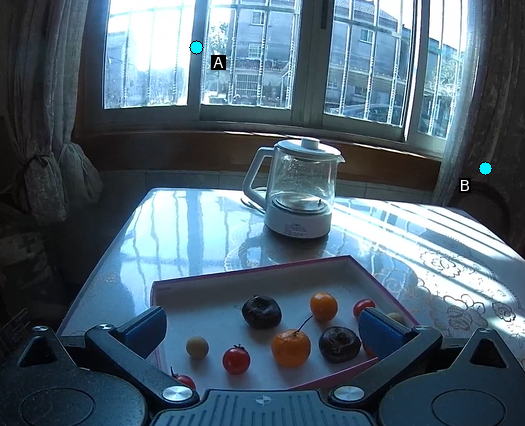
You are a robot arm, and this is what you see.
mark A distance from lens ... 100.1cm.
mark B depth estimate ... 110.7cm.
